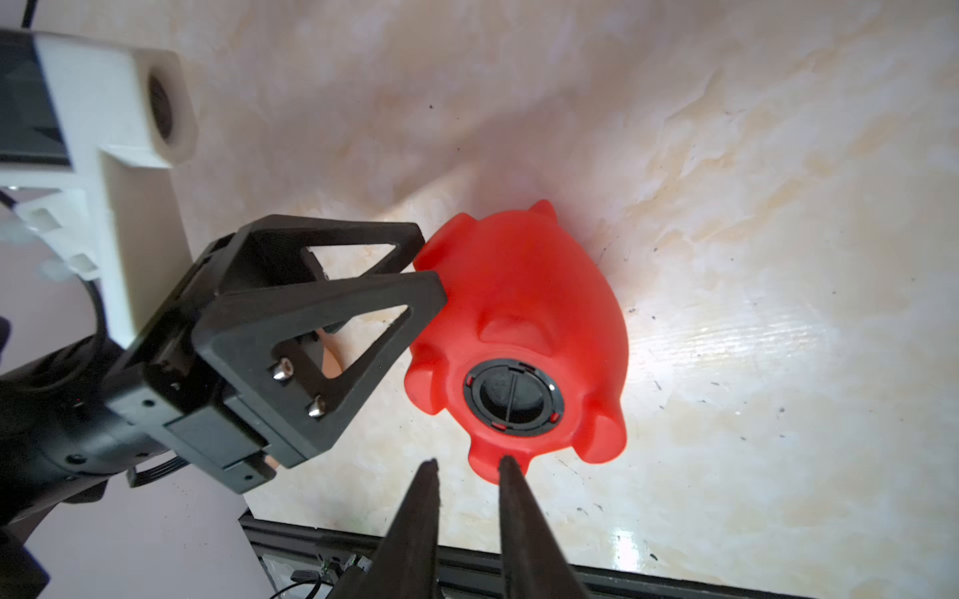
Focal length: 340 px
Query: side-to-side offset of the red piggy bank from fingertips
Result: right: 2.0cm
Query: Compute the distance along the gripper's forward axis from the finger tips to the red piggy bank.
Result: 4.6cm
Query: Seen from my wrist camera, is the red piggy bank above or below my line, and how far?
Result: up: 0.6cm
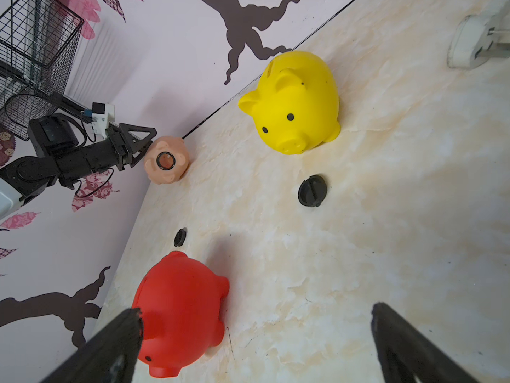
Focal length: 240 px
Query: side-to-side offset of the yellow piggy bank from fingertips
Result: right: 3.7cm
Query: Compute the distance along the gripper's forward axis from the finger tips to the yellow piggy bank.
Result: 19.4cm
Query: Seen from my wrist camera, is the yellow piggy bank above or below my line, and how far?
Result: up: 4.8cm
